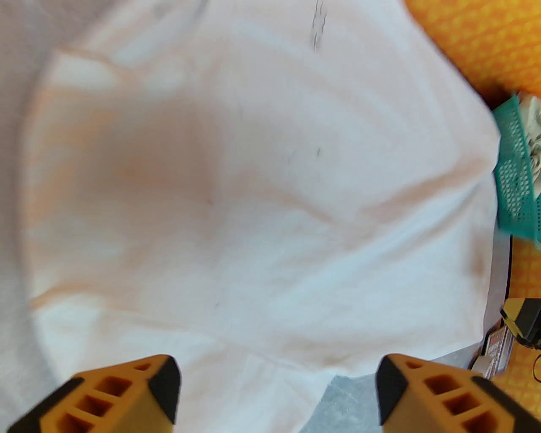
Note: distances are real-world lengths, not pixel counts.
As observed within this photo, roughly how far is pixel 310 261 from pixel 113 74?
19.9 centimetres

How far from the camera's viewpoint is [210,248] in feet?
0.582

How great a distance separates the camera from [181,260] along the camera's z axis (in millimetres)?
168

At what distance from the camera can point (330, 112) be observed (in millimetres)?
229

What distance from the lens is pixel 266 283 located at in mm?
195

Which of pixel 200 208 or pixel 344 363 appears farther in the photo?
pixel 344 363

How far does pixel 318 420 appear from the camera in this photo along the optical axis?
8.62 inches

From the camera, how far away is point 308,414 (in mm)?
213

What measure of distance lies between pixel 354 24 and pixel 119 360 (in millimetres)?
400

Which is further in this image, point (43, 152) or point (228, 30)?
point (228, 30)

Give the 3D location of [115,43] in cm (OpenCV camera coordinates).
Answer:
(-11.2, -13.0, 14.3)

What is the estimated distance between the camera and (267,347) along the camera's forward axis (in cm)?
20.0

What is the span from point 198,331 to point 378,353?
0.187m

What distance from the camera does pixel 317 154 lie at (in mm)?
220

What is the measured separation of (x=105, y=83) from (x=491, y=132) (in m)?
0.677

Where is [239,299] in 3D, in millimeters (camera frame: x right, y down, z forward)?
(-21, 50, 186)

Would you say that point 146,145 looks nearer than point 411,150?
Yes

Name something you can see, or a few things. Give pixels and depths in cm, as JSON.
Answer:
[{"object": "cloth", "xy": [253, 190], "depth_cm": 19.3}]
